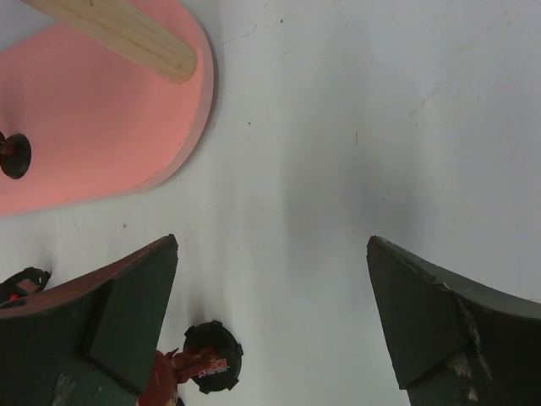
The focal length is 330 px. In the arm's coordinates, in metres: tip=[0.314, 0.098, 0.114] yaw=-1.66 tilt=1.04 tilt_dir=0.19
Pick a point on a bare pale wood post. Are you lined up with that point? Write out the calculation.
Bare pale wood post: at (127, 33)
Going straight down, the gripper lands at: (330, 239)
Error right in the image ≈ -0.093 m
Error up in the image ≈ 0.124 m
Image right, in the arm's axes = (cos(yaw), sin(yaw)) = (cos(-1.66), sin(-1.66)) = (-0.089, -0.996)
Image up, in the arm's axes = (-sin(yaw), cos(yaw)) = (0.996, -0.089)
Move = error right · image right + error up · image up = -0.093 · (-0.089, -0.996) + 0.124 · (0.996, -0.089) = (0.132, 0.082) m
New position = tip + move = (0.314, 0.098) + (0.132, 0.082) = (0.446, 0.180) m
Distance to move = √(0.132² + 0.082²) = 0.155 m
Lined up (within 0.02 m)? 0.155 ≥ 0.02, so no
